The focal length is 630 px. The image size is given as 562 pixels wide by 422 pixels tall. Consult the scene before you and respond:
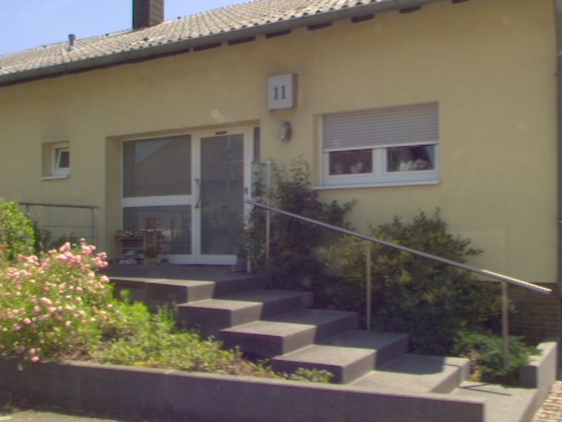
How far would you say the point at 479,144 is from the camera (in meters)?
7.44

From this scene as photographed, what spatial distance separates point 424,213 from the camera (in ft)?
25.1

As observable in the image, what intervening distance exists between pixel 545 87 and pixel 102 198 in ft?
22.5

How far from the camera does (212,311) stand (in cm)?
583

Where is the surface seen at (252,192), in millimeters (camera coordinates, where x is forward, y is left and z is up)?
(8305, 368, 228)

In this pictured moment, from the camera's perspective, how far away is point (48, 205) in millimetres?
11008

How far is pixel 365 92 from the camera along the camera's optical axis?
817cm

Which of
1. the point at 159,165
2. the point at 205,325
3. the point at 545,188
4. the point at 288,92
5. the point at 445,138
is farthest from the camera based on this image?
the point at 159,165

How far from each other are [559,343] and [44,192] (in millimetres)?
8499

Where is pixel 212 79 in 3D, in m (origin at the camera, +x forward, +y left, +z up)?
(9.38, 1.01, 1.86)

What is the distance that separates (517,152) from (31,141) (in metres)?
8.24

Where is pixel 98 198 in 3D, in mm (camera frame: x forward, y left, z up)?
(10458, 3007, 200)

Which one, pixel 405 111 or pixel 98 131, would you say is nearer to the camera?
pixel 405 111

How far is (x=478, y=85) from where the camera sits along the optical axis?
746 cm

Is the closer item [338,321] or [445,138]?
[338,321]

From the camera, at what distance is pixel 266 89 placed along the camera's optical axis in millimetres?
8926

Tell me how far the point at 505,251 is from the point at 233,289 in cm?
316

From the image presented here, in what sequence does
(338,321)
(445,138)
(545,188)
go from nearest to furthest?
(338,321) < (545,188) < (445,138)

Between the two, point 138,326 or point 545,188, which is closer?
point 138,326

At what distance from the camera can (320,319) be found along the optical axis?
6443 mm

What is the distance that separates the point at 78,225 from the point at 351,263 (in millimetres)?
5409

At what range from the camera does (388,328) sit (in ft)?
21.1

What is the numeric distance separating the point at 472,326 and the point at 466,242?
122 cm
